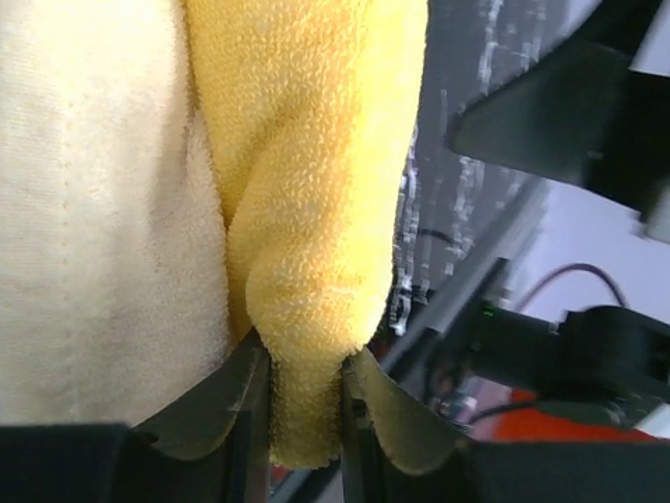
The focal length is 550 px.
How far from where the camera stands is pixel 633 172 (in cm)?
22.0

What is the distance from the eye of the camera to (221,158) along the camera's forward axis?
0.423 ft

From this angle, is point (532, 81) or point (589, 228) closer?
point (532, 81)

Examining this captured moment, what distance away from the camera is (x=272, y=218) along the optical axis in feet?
0.385

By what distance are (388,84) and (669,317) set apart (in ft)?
2.365

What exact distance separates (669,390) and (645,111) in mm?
243

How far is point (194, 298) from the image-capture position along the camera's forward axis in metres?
0.135

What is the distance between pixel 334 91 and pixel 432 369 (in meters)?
0.310

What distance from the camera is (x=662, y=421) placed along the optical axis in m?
0.377

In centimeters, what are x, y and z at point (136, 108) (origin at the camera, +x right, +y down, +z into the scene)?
(-4.3, -3.1, 11.8)

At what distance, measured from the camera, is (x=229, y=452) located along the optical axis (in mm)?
69

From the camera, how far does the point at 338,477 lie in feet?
0.969

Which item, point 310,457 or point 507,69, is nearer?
point 310,457

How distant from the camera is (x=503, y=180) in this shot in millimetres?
481

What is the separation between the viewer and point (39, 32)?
9.7 centimetres

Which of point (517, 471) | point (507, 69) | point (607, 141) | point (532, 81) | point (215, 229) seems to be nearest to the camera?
point (517, 471)

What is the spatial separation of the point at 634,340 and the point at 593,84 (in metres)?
0.252

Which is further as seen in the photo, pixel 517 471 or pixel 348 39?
pixel 348 39

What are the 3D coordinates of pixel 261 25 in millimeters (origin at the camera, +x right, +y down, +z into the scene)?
(-15, -47, 114)

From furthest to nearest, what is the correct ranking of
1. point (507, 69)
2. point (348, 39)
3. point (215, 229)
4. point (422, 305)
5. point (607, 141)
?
point (507, 69)
point (422, 305)
point (607, 141)
point (215, 229)
point (348, 39)

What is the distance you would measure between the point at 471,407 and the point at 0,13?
47.5cm

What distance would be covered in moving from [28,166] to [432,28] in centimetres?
22.1

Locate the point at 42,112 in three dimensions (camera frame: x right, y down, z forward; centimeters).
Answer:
(-5.5, -2.6, 10.0)
